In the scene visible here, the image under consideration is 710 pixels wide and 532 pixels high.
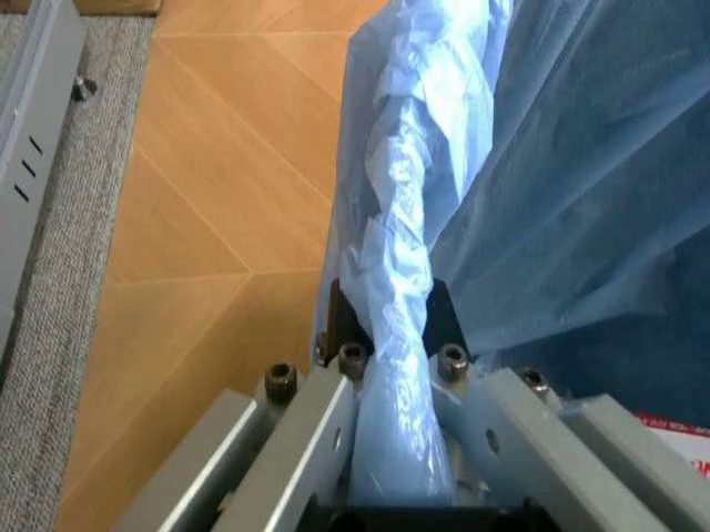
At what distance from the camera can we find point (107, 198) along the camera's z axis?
530mm

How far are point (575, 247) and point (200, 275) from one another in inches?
17.64

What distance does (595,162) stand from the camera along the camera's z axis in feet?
0.571

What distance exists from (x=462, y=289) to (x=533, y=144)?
77 millimetres

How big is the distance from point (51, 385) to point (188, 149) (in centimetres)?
30.4

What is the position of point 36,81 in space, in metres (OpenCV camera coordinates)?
(-0.430, -0.190, 0.482)

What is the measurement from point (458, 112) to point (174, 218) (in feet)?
1.693

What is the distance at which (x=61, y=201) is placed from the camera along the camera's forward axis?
522mm

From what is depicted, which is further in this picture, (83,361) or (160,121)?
(160,121)

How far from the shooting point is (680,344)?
0.611 feet

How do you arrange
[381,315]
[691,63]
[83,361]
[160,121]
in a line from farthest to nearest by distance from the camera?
[160,121] > [83,361] > [691,63] > [381,315]

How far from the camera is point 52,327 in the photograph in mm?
455

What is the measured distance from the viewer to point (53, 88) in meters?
0.515

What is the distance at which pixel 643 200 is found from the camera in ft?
0.573

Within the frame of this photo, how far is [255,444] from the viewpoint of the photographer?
82mm

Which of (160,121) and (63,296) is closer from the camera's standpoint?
(63,296)

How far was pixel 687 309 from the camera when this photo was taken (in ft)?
0.599

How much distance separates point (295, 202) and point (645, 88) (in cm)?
44.8

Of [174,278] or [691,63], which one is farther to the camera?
[174,278]

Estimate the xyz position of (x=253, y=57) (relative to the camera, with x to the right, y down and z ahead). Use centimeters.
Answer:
(-18.5, -29.2, 65.9)

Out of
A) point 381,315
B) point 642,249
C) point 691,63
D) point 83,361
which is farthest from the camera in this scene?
point 83,361

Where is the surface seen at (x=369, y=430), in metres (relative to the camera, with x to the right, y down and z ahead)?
(0.004, 0.028, 0.082)

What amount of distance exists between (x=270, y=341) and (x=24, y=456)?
283mm
